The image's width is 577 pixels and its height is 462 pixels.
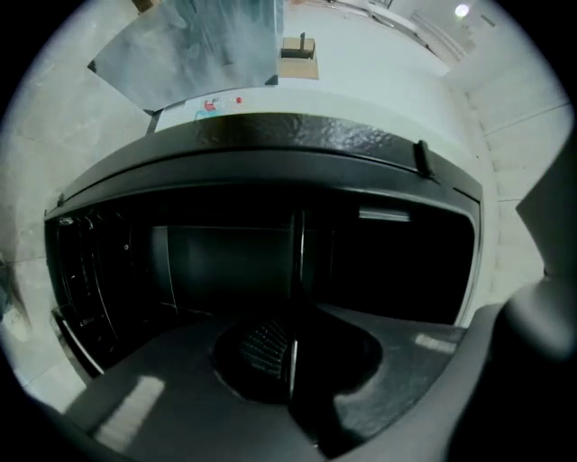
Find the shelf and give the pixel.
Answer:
(297, 272)

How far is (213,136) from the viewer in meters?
0.056

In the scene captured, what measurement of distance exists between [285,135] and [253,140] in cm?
1.5

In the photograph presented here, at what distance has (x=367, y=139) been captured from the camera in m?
0.057

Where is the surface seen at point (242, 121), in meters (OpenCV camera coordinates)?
(-0.023, -0.055, 0.056)

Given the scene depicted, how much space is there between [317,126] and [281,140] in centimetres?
2.0

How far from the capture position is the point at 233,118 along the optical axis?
0.056 meters

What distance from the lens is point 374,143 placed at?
57 mm

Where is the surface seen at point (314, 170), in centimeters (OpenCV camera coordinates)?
(1.2, -2.8, 5.9)

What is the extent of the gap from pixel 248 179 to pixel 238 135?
0.95 inches

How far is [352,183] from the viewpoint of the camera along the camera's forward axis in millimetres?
61

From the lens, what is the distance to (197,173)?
2.26 inches

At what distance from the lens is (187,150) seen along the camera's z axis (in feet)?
0.185

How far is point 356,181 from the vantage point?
0.061 meters
